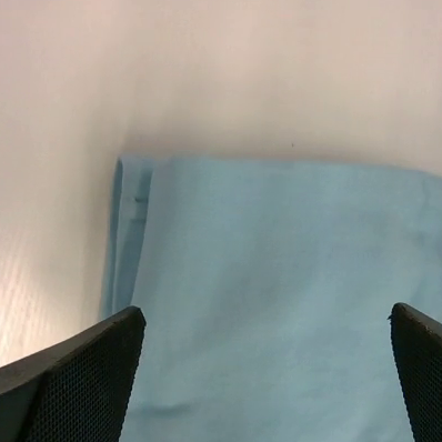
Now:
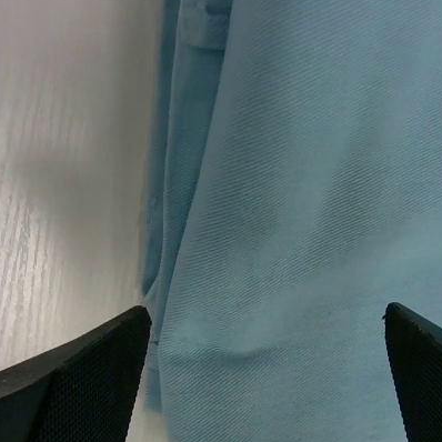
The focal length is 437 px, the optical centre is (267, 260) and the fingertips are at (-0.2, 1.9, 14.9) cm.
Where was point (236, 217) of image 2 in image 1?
[156, 311]
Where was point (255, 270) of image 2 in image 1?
[171, 345]
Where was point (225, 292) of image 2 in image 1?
[152, 362]
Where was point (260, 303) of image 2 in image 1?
[176, 369]
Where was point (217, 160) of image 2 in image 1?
[143, 280]
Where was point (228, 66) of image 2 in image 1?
[148, 229]
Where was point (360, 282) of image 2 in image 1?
[247, 352]
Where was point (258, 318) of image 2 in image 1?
[176, 380]
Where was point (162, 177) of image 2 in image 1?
[112, 293]
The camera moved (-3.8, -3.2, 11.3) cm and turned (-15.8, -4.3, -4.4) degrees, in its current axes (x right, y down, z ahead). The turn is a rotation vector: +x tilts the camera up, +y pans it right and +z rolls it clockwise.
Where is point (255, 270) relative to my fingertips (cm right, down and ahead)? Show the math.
In image 1: (171, 345)
Lens distortion: small
With the camera's turn undone = (171, 345) rotated by (15.8, 4.3, 4.4) degrees = (205, 217)
Disparity in y = 217 - 270 = -53 px
Pixels from centre = 217 - 260 = -43 px
Depth = (focal length × move down - pixels from centre × move ahead) / disparity = (437 × (-3.2) - (-43) × 11.3) / (-53) = (-1398.4 - (-485.9)) / (-53) = -912.5 / (-53) = 17.2 cm
Right of the camera = (x - centre x) × depth / focal length = (255 - 267) × 17.2 / 437 = -0.5 cm
Down from the camera = (y - centre y) × depth / focal length = (270 - 260) × 17.2 / 437 = 0.4 cm
From the fingertips = (right, down, depth) - fingertips = (-0.5, 0.4, 17.2) - (-0.2, 1.9, 14.9) = (-0.3, -1.5, 2.3) cm
Is that point where the fingertips would close? no
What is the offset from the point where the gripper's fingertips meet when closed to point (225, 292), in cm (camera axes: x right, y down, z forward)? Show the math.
In image 1: (152, 362)
Lens distortion: small
With the camera's turn undone = (152, 362) rotated by (15.8, 4.3, 4.4) degrees = (186, 232)
Disparity in y = 232 - 292 = -60 px
Pixels from centre = 232 - 260 = -28 px
Depth = (focal length × move down - pixels from centre × move ahead) / disparity = (437 × (-3.2) - (-28) × 11.3) / (-60) = (-1398.4 - (-316.4)) / (-60) = -1082 / (-60) = 18.0 cm
Right of the camera = (x - centre x) × depth / focal length = (225 - 267) × 18.0 / 437 = -1.7 cm
Down from the camera = (y - centre y) × depth / focal length = (292 - 260) × 18.0 / 437 = 1.3 cm
From the fingertips = (right, down, depth) - fingertips = (-1.7, 1.3, 18.0) - (-0.2, 1.9, 14.9) = (-1.5, -0.6, 3.1) cm
Is that point where the fingertips would close? no
